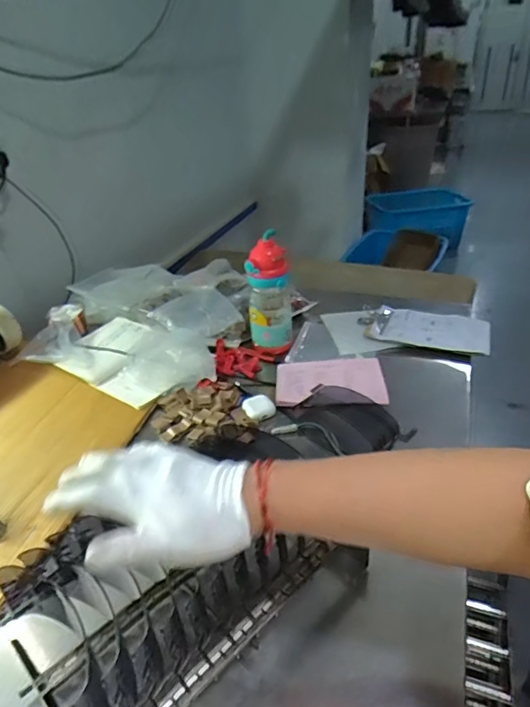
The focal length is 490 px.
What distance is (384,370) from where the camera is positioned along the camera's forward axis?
82.9 cm

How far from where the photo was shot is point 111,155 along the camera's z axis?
6.307 feet

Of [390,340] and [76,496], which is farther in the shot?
[390,340]

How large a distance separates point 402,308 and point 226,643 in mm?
739

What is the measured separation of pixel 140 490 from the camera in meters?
0.373

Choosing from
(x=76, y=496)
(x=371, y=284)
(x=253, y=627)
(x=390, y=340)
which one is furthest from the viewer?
(x=371, y=284)

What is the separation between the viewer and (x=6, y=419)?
76.7 cm

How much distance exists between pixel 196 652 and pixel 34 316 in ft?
3.208

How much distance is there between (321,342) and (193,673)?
63.1 cm

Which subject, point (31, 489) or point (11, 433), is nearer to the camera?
point (31, 489)

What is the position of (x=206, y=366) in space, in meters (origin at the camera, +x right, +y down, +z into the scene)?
(-0.100, 0.023, 0.850)

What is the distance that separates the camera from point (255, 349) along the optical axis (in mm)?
902

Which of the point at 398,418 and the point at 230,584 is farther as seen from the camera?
the point at 398,418

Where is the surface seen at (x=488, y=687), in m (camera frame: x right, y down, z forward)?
(0.443, 0.661, 0.979)

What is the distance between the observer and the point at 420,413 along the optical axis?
73.8 centimetres

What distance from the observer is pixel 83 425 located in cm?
74.6

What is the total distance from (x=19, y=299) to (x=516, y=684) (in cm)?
141.1

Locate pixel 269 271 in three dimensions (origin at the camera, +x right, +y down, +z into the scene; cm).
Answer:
(0.7, -13.5, 81.5)

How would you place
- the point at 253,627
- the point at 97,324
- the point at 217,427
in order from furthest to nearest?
the point at 97,324
the point at 217,427
the point at 253,627

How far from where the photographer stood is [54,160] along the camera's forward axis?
5.026 ft

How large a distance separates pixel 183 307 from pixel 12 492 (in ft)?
1.411

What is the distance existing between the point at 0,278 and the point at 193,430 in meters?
0.677

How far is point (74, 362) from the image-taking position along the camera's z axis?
2.804 ft
